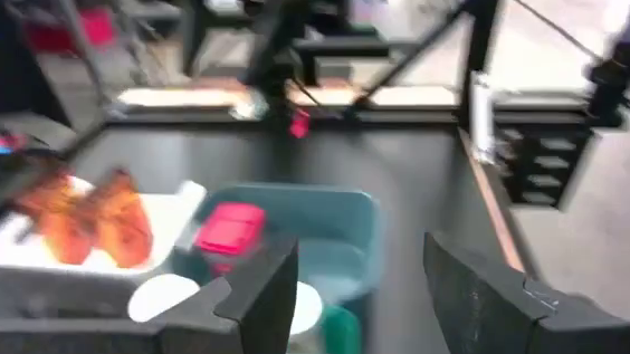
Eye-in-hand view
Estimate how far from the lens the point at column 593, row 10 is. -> Approximately 3.749 m.
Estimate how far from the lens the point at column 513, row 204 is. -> Approximately 0.736 m.
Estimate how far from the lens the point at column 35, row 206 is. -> Approximately 0.389 m.
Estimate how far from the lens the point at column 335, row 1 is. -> Approximately 0.286 m.
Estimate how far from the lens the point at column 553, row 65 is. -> Approximately 2.820 m.
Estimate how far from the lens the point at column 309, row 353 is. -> Approximately 0.267 m.
